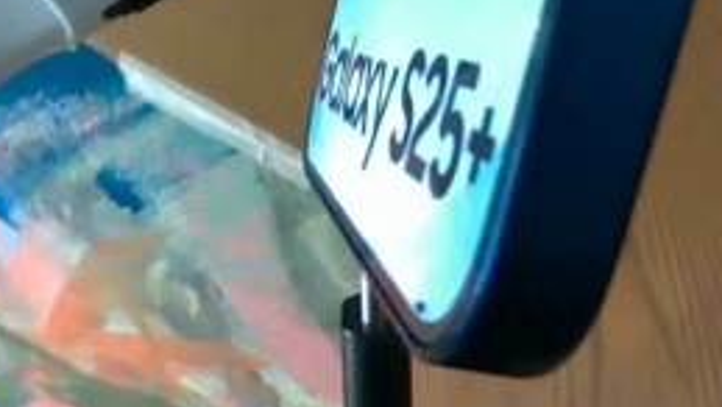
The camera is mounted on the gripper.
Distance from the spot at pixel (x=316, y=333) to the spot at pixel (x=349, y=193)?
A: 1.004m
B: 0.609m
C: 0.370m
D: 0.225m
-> A
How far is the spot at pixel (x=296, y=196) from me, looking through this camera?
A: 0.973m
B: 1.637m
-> A
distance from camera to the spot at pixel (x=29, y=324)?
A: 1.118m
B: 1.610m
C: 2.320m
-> A
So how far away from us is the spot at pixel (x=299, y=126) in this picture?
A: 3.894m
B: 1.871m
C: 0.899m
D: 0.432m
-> C
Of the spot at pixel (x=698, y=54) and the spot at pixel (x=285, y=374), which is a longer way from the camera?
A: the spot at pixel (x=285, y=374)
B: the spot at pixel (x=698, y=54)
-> A
